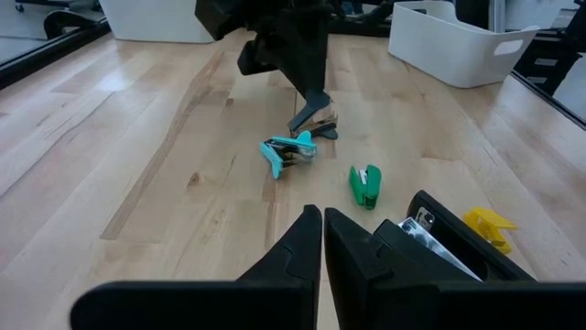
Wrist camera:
Give the depth of point (x=156, y=219) relative to the camera.
A: 19.1 centimetres B: 36.8 centimetres C: 9.9 centimetres

A

Camera-to-point (x=283, y=150) range?
A: 25.3 centimetres B: 43.6 centimetres

A

Check the photo: how much farther is point (x=454, y=189) than point (x=155, y=278)?
A: 7.7 centimetres B: 4.2 centimetres

A

What is the Euclidean distance between point (x=283, y=150) and point (x=155, y=278)?
A: 20.8 centimetres B: 13.6 centimetres

B

is point (x=71, y=119) closer than 20 centimetres to the camera
A: Yes B: No

B

How far is it from point (x=172, y=301) over to point (x=454, y=189)?
A: 65.2 centimetres B: 40.1 centimetres C: 24.7 centimetres D: 15.2 centimetres

C

Which has the larger depth value, point (x=233, y=203) or point (x=172, y=301)?
A: point (x=172, y=301) B: point (x=233, y=203)

B

